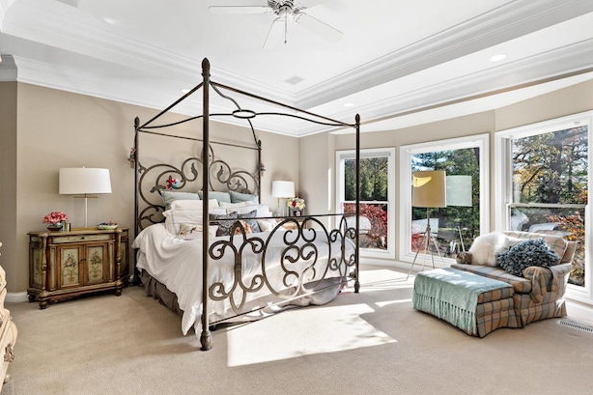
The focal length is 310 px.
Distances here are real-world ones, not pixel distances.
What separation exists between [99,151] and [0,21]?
5.16ft

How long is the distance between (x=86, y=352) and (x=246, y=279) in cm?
131

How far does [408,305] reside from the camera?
3412mm

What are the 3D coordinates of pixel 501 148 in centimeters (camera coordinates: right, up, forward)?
(272, 65, 412)

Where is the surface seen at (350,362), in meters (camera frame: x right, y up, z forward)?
(0.39, -1.19, 2.26)

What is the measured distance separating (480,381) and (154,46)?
4239 millimetres

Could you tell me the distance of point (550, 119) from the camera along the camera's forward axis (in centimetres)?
354

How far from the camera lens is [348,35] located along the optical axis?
3180mm

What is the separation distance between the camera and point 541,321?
297 cm

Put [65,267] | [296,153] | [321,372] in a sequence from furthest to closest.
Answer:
[296,153] > [65,267] > [321,372]

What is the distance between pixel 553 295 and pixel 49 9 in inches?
212

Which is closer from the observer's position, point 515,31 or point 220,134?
point 515,31

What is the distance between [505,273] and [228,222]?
297 centimetres

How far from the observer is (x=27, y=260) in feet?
11.7

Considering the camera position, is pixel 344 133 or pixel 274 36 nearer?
pixel 274 36

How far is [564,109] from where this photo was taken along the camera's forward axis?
11.1 feet

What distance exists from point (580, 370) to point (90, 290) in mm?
4506

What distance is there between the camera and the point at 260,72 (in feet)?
13.5

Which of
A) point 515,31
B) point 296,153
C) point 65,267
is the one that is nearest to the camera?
point 515,31

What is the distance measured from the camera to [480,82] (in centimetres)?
363

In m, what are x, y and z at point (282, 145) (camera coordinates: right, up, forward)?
(-0.26, 1.00, 5.97)

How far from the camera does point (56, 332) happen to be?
2741 millimetres

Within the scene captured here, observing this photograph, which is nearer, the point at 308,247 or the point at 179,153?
the point at 308,247
